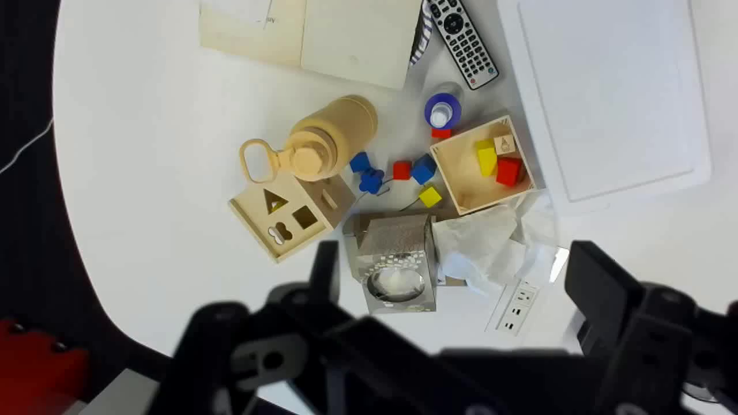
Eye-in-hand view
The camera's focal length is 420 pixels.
Q1. What margin of depth does the spot at <38, 32> have over the spot at <434, 97>?
A1. 128.1cm.

Q2. If I'm looking through this camera, how far away is the spot at <104, 138>?
A2. 86.0cm.

Q3. Which of the spot at <29, 74> and the spot at <493, 385> is at the greater distance from the camera?
A3. The spot at <29, 74>.

